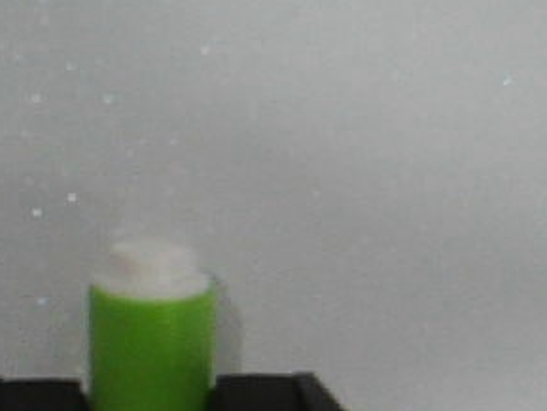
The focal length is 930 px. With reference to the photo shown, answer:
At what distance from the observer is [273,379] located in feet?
0.37

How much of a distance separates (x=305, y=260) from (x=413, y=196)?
1.5 centimetres

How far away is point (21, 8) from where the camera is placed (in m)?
0.11

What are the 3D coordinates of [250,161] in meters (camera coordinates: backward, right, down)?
(-0.116, -0.003, -0.005)

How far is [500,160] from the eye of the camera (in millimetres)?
120

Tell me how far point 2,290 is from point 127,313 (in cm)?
1.9

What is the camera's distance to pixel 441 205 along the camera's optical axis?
12.0 cm

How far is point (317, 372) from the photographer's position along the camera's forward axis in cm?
12.0

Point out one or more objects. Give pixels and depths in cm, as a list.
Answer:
- green marker (150, 394): 10.7 cm

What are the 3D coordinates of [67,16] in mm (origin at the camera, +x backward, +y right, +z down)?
(-111, -25, -23)

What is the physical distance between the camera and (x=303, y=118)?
0.12 metres

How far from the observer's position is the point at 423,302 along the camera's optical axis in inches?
4.78

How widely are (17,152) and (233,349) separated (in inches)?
1.45

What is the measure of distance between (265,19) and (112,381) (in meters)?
0.05

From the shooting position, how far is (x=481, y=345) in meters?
0.12
